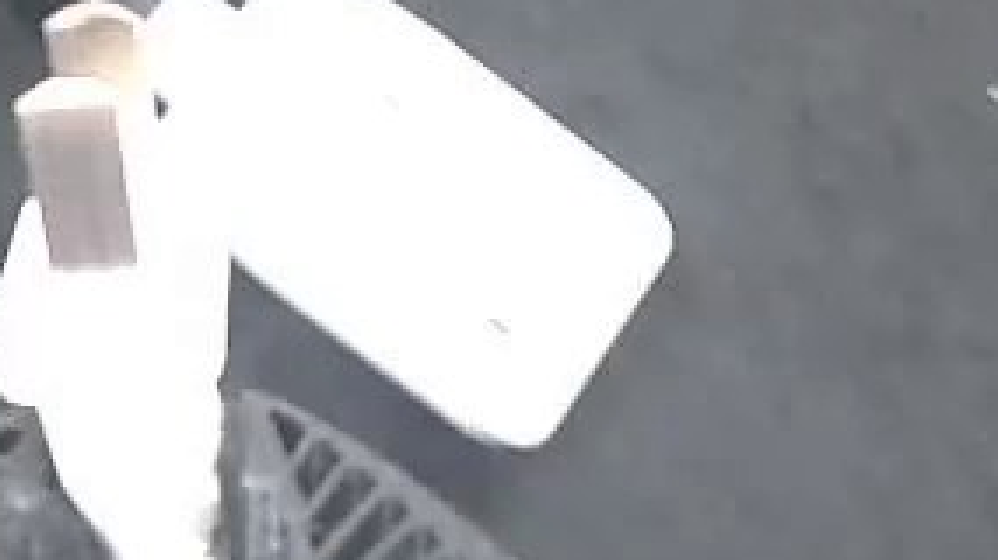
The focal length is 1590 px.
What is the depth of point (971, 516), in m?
0.182
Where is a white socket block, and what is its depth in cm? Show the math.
Location: (428, 211)
Endpoints: (224, 62), (608, 350)
Apparent span = sqrt((608 - 224)^2 + (350 - 62)^2) = 480 px
Physical span ≈ 5.0 cm
Depth = focal length * physical span / apparent span = 1590 * 5.0 / 480 = 16.6 cm
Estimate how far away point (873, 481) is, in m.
0.181
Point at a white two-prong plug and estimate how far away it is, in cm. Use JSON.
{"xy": [103, 355], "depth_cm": 11.3}
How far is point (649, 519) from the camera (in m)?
0.178
